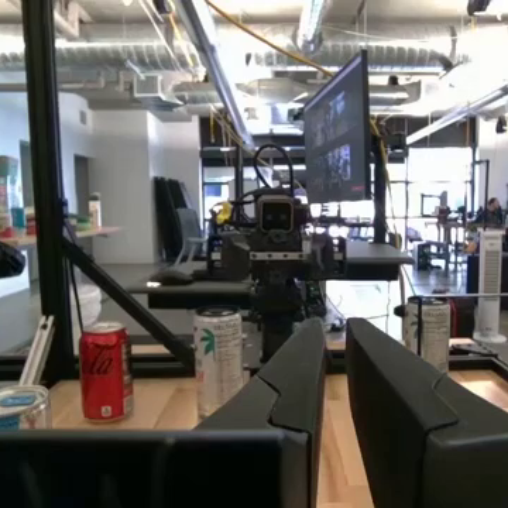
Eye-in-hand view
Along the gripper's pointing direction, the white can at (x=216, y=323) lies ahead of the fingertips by 0.376 metres.
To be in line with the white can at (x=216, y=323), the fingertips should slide 0.103 metres to the left.
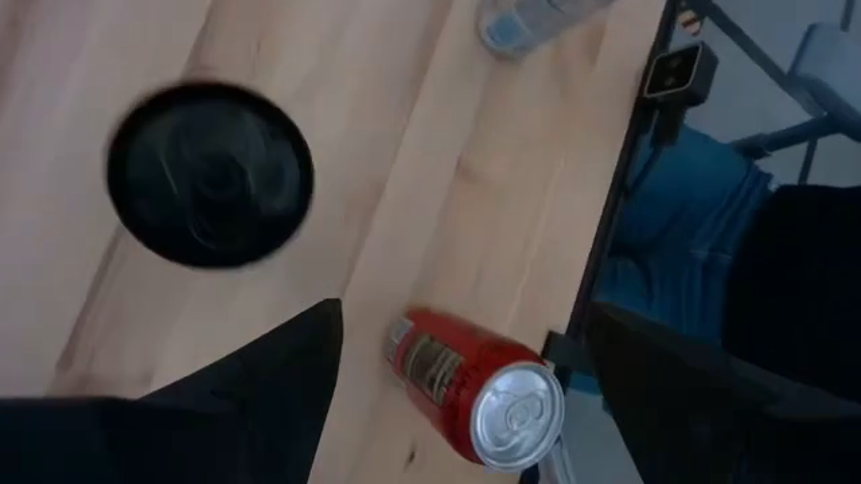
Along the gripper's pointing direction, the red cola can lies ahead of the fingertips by 0.075 metres.
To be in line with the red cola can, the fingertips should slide 0.013 metres to the right.
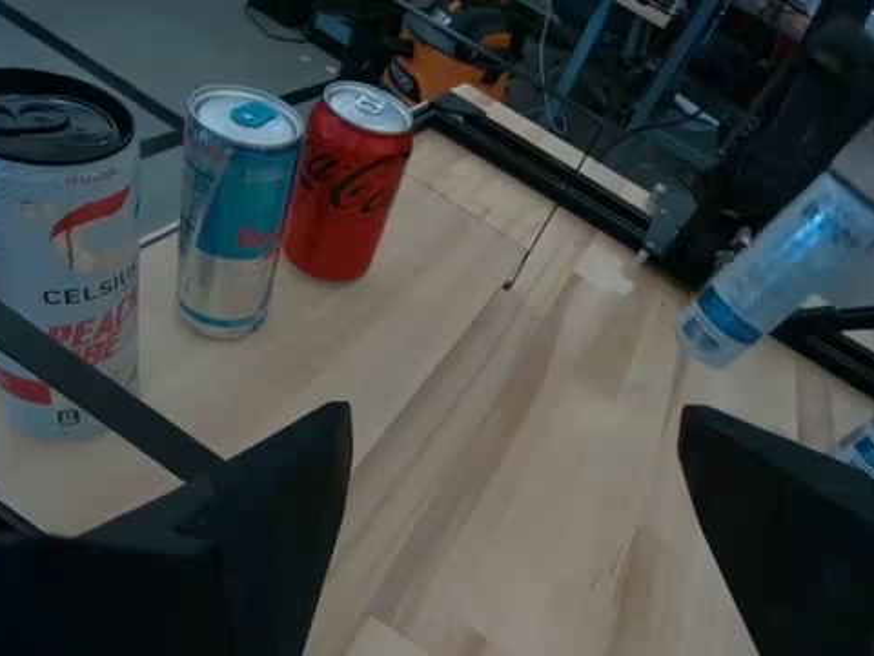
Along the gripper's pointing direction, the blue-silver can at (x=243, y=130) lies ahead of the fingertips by 0.189 metres.
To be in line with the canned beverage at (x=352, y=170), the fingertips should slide 0.084 metres to the left.
